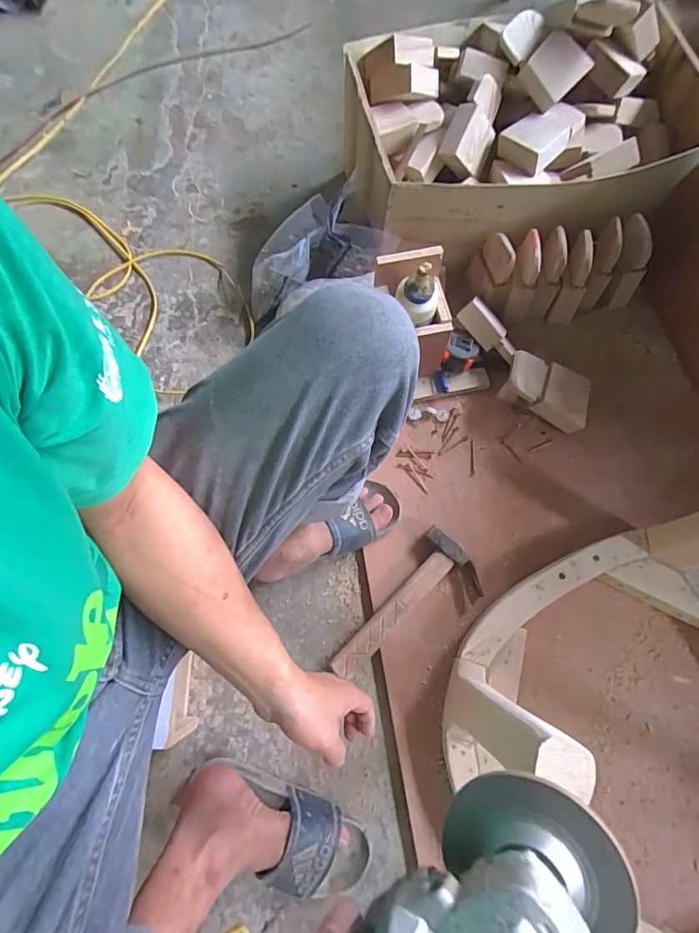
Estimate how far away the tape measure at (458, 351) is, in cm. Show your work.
Opposite edges: (463, 331), (449, 373)
Physical size ≈ 7.5 cm
Apparent size = sqrt((463 - 449)^2 + (373 - 331)^2) = 44 px
Focal length ≈ 480 px
Distance from the camera = focal length * physical size / apparent size = 480 * 7.5 / 44 = 81.8 cm
